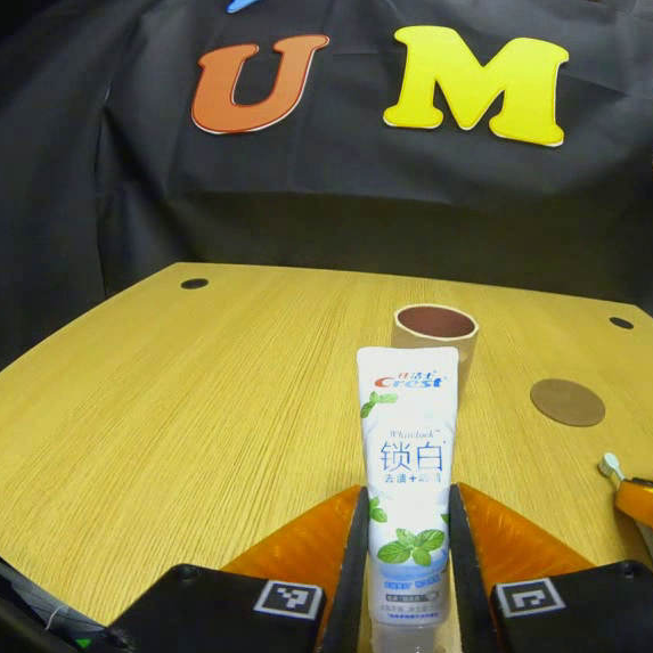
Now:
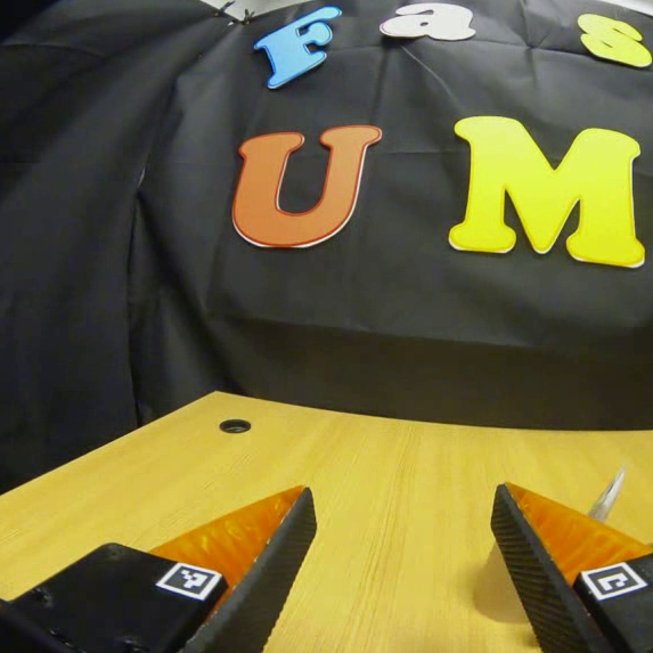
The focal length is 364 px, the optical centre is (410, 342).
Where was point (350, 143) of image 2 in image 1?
[300, 48]
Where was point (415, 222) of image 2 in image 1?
[355, 107]
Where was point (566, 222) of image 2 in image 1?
[490, 107]
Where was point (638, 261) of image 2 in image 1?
[557, 142]
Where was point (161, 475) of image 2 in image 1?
[138, 321]
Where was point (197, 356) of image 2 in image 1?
[159, 231]
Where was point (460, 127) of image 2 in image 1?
[400, 33]
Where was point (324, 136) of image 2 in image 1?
[276, 44]
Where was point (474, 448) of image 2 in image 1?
[404, 293]
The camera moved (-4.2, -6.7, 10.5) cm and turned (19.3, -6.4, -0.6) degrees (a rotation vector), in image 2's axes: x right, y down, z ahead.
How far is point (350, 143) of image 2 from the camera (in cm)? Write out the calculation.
Match in image 1: (300, 48)
Lens distortion: too large to triangulate
Depth ≈ 57.0 cm
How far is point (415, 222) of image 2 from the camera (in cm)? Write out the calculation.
Match in image 1: (355, 107)
Lens distortion: too large to triangulate
Depth ≈ 56.9 cm
